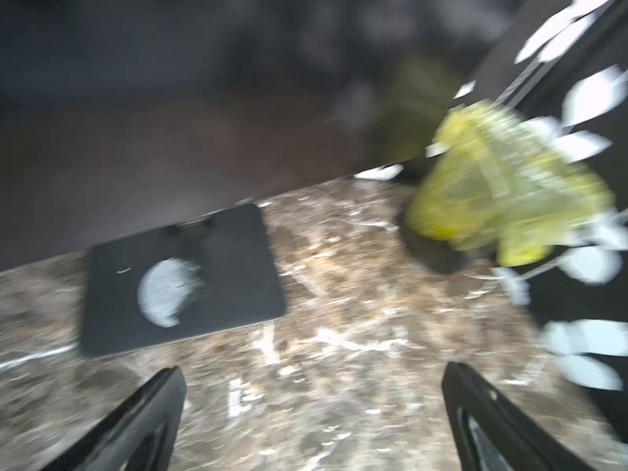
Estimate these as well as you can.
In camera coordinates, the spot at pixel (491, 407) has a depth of 78 mm.
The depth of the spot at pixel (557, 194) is 389 mm.
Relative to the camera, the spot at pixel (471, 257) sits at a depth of 598 mm.
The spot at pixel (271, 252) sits 443 mm from the camera.
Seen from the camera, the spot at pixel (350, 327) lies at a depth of 431 mm.
